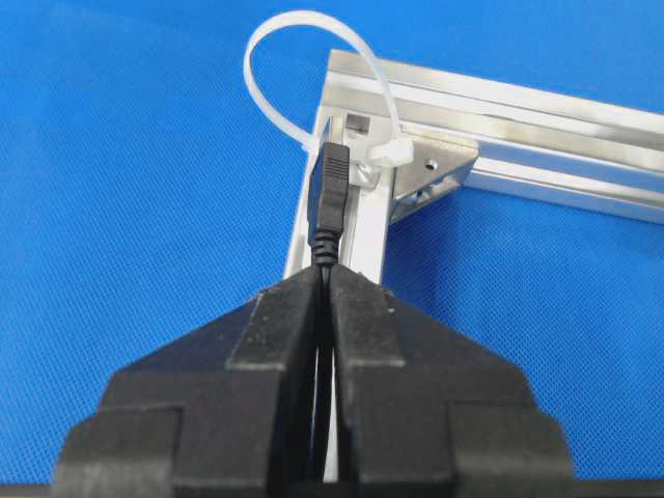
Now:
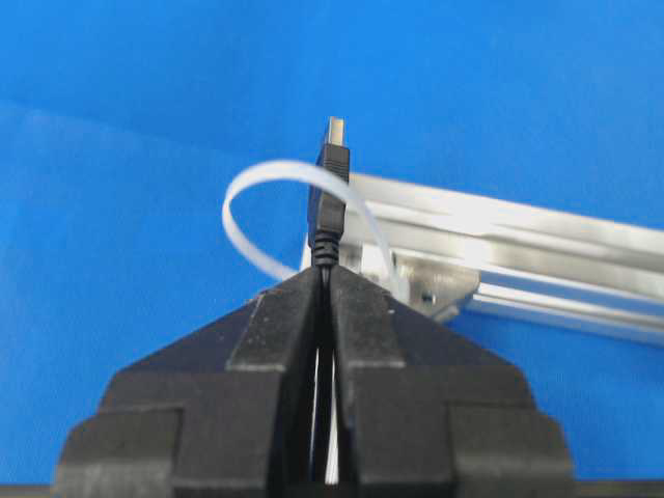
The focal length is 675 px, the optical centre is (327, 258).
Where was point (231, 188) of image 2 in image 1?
[252, 39]
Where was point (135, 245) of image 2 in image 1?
[156, 124]
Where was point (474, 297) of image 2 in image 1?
[474, 171]
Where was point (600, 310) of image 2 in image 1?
[593, 185]
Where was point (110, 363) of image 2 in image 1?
[135, 226]
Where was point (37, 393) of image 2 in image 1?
[69, 249]
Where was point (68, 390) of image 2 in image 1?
[98, 247]
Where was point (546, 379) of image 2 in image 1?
[541, 249]
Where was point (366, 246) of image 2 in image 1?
[374, 117]
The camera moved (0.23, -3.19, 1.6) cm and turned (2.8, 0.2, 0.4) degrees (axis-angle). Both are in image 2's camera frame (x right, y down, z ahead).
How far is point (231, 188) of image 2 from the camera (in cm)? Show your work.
Match in image 1: (252, 39)
Lens distortion: small
With the camera's turn undone = (252, 39) rotated by (-2.8, -0.2, -0.4) degrees = (249, 75)
Disparity in y = 75 - 188 = -113 px
Pixels from centre = 75 - 258 = -183 px
Depth = (focal length × move down - pixels from centre × move ahead) / disparity = (675 × (-3.19) - (-183) × 1.6) / (-113) = (-2153.25 - (-292.8)) / (-113) = -1860.45 / (-113) = 16.5 cm
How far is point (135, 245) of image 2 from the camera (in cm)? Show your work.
Match in image 1: (156, 124)
Lens distortion: small
With the camera's turn undone = (156, 124) rotated by (-2.8, -0.2, -0.4) degrees = (154, 159)
Disparity in y = 159 - 245 = -86 px
Pixels from centre = 159 - 258 = -99 px
Depth = (focal length × move down - pixels from centre × move ahead) / disparity = (675 × (-3.19) - (-99) × 1.6) / (-86) = (-2153.25 - (-158.4)) / (-86) = -1994.85 / (-86) = 23.2 cm
